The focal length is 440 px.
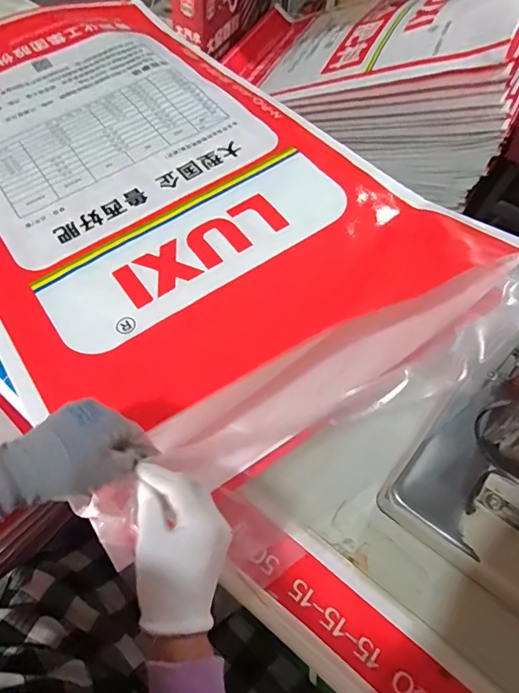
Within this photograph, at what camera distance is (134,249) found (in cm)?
56.3

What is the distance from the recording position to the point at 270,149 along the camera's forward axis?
660 mm

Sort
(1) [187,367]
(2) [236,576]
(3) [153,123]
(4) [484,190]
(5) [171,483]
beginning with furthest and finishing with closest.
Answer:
(4) [484,190]
(3) [153,123]
(1) [187,367]
(2) [236,576]
(5) [171,483]

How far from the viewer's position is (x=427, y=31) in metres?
1.061

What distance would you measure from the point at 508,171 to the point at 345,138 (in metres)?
0.401

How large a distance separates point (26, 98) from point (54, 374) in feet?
1.666

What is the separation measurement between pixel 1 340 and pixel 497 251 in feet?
1.862

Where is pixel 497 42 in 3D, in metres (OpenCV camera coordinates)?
(0.452, -0.586, 0.942)

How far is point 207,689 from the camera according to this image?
0.300 meters

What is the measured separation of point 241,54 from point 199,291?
126.9cm

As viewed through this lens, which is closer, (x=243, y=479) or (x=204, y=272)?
(x=243, y=479)

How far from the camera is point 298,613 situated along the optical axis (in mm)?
404

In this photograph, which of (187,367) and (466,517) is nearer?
(466,517)

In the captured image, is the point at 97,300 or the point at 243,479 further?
the point at 97,300

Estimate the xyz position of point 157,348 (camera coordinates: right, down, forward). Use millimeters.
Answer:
(-119, 3, 502)

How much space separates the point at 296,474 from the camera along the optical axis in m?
0.456

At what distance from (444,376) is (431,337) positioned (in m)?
0.049

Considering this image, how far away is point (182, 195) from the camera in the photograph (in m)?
0.613

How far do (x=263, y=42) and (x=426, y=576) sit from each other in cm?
161.2

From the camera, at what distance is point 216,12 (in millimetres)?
1319

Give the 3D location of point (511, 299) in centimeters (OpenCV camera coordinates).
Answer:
(26.1, -4.8, 50.5)

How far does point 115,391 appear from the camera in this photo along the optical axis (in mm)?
472

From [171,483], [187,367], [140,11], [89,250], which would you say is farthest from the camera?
[140,11]
